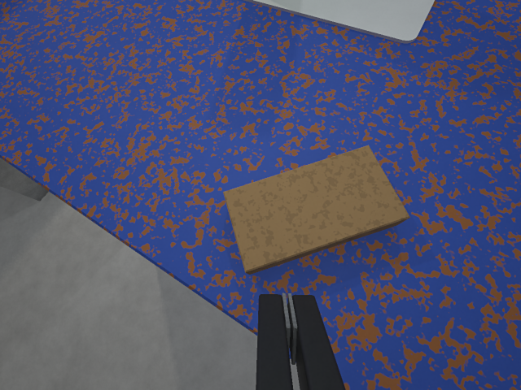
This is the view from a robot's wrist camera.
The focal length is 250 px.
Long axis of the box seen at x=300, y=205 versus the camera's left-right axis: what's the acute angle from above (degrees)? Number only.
17
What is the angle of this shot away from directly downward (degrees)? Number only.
22
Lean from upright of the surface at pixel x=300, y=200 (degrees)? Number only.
90
